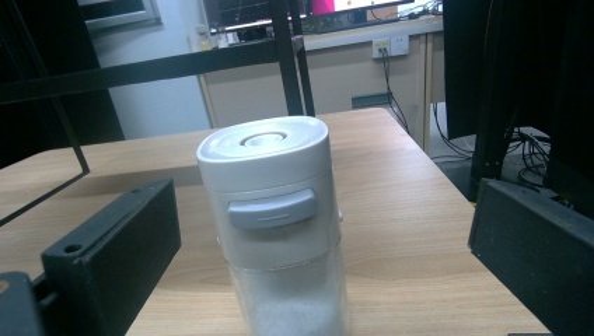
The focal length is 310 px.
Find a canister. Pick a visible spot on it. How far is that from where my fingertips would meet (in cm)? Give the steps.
Where the fingertips would meet: at (320, 185), depth ≈ 11.2 cm
Canister: at (280, 224), depth ≈ 11.7 cm
Ahead = object depth − fingertip depth = 11.7 − 11.2 = 0.5 cm
Right of the fingertips ≈ -1.5 cm
Down from the fingertips ≈ 1.5 cm
Total distance = √(ahead² + right² + down²) = √(0.5² + (-1.5)² + 1.5²) = 2.2 cm
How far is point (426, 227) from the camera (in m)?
0.260
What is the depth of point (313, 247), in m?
0.132
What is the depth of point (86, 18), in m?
1.557
